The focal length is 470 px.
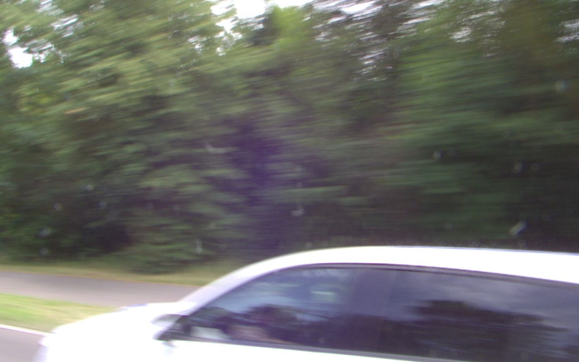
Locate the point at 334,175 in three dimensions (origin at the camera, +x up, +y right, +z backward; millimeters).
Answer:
(125, 1223, -13212)

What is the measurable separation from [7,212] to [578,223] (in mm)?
22330

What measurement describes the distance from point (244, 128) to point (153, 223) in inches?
452

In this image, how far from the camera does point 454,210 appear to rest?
10.5 metres

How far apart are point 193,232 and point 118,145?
3.31 meters

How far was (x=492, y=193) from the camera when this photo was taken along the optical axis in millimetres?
9850

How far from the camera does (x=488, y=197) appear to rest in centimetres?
979

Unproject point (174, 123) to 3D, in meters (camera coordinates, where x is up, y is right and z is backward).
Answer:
(1.73, -3.63, -14.91)

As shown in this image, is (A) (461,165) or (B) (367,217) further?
(B) (367,217)

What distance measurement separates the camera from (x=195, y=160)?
47.4 feet

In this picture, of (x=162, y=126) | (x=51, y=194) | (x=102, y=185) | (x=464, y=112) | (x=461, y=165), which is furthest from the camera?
(x=51, y=194)

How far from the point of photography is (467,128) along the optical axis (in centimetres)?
1098

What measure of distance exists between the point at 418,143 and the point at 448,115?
779 millimetres

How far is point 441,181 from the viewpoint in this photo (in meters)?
9.90

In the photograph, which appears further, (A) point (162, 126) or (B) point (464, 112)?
(A) point (162, 126)

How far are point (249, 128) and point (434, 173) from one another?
14211mm

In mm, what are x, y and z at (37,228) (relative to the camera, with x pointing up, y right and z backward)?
(-1864, -10363, -18674)

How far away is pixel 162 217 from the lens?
13.6m

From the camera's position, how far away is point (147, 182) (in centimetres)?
1344

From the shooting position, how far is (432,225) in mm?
13137

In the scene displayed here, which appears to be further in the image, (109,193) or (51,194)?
(51,194)

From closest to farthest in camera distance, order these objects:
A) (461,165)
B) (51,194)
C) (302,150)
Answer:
(461,165)
(302,150)
(51,194)

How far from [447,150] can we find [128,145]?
8463 millimetres
